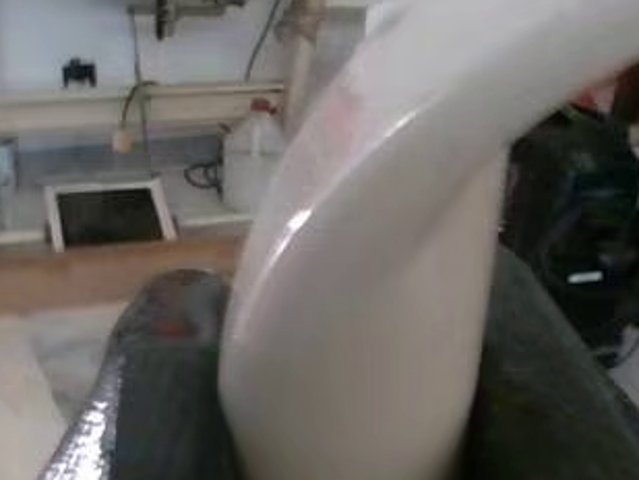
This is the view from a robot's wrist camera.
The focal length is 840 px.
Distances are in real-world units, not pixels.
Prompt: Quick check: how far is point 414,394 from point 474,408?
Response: 0.6 cm

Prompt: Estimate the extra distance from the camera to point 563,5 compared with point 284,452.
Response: 2.3 cm

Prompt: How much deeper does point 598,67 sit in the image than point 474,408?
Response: 2.5 cm

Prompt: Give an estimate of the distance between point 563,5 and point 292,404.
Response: 5.0 cm

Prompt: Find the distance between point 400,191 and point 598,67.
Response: 2.8 cm

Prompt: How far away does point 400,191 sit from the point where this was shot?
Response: 7.8 cm

